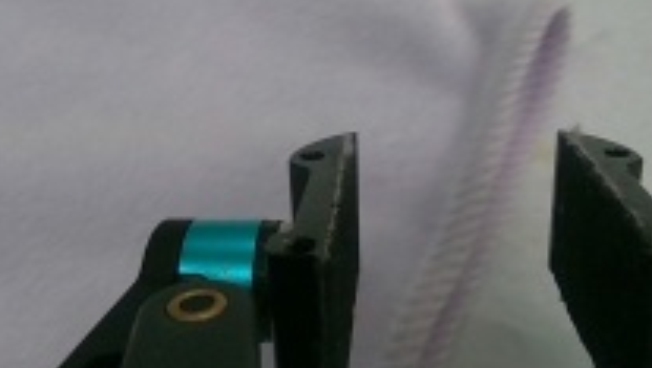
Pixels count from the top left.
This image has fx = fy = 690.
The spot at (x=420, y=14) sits 15 centimetres from the camera.
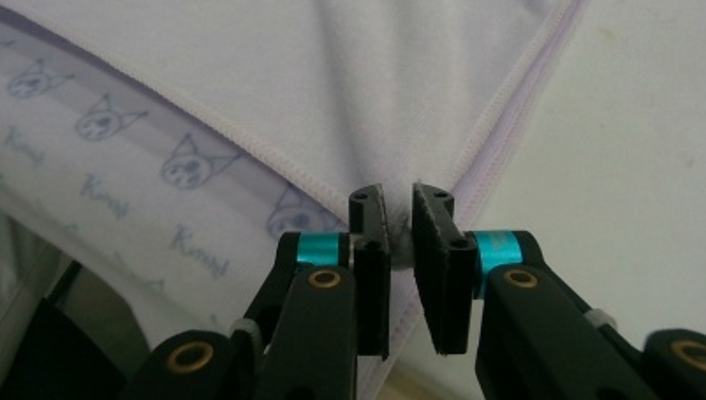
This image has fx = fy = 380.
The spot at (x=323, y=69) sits 17 centimetres from the camera.
